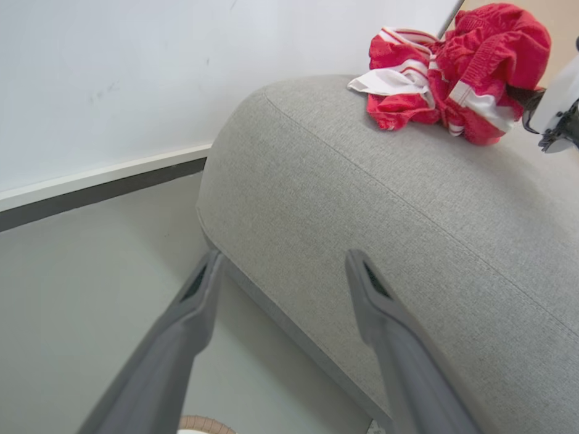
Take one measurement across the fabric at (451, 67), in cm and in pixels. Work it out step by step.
Real size ≈ 19.9 cm
Edge pixels: (369, 54), (537, 81)
Size in pixels = √((537 − 369)² + (81 − 54)²) = 170 px
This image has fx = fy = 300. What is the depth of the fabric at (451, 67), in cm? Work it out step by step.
Depth = focal length × real size ÷ size in pixels = 300 × 19.9 ÷ 170 = 35.1 cm
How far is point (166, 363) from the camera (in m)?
0.066
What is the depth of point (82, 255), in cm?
48.9
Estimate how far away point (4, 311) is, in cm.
39.2
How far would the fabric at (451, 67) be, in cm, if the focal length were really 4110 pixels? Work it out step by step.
Depth = focal length × real size ÷ size in pixels = 4110 × 19.9 ÷ 170 = 481.1 cm
